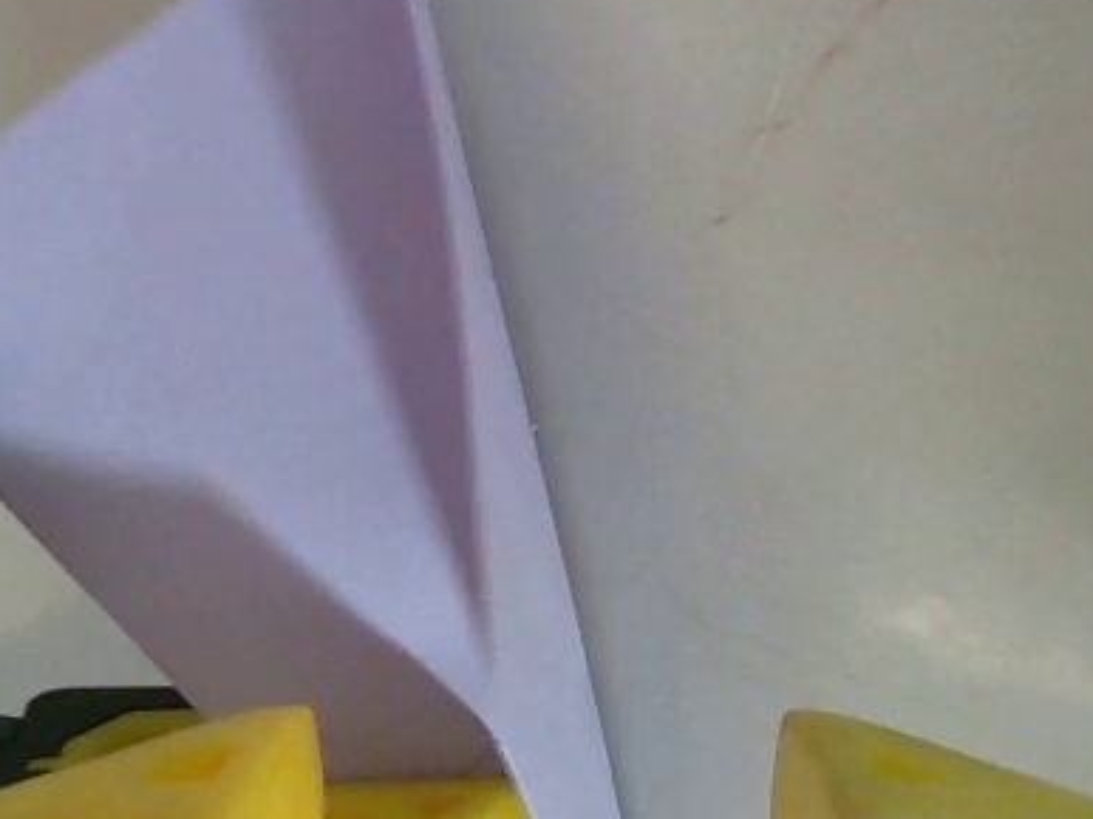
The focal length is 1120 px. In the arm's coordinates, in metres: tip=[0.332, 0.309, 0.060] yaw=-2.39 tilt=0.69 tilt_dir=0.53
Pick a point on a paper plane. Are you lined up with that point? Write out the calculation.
Paper plane: pixel (199, 395)
Where the gripper would land if it went straight down: (803, 554)
Error right in the image ≈ -0.065 m
Error up in the image ≈ 0.015 m
Image right, in the arm's axes = (cos(yaw), sin(yaw)) = (cos(-2.39), sin(-2.39)) = (-0.731, -0.683)
Image up, in the arm's axes = (-sin(yaw), cos(yaw)) = (0.683, -0.731)
Move = error right × image right + error up × image up = -0.065 × (-0.731, -0.683) + 0.015 × (0.683, -0.731) = (0.058, 0.033) m
Goal = tip + move = (0.332, 0.309) + (0.058, 0.033) = (0.390, 0.342) m
Length of the move = √(0.058² + 0.033²) = 0.067 m
Lined up (within 0.02 m)? 0.067 ≥ 0.02, so no
